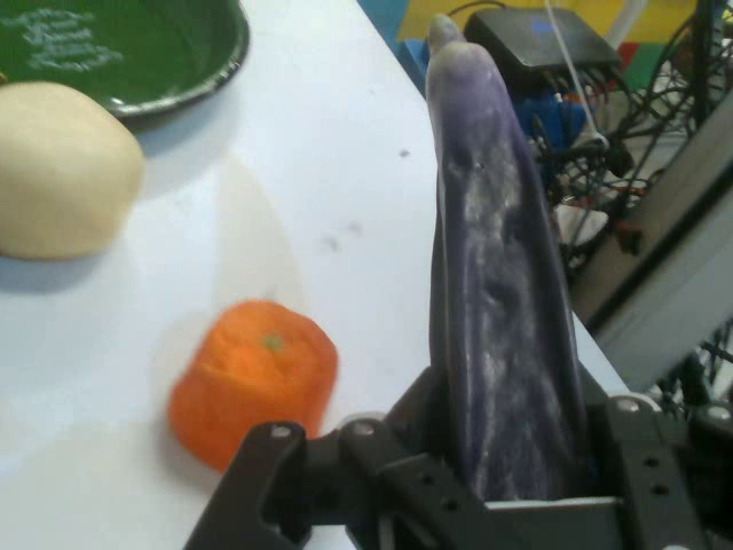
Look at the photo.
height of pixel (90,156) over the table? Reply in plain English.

It's 5.7 centimeters up.

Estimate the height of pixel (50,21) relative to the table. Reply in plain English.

Its height is 0.0 centimeters.

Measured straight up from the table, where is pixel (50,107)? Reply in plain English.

It's 6.1 centimeters up.

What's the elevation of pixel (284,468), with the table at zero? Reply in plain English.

Its height is 14.3 centimeters.

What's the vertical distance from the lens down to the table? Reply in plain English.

The camera is at 25.8 centimeters.

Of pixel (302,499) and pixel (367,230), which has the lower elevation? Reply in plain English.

Pixel (367,230) is lower.

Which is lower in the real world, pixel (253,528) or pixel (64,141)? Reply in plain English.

Pixel (64,141) is lower.

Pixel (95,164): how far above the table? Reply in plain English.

It's 5.5 centimeters up.

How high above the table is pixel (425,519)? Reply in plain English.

It's 16.8 centimeters up.

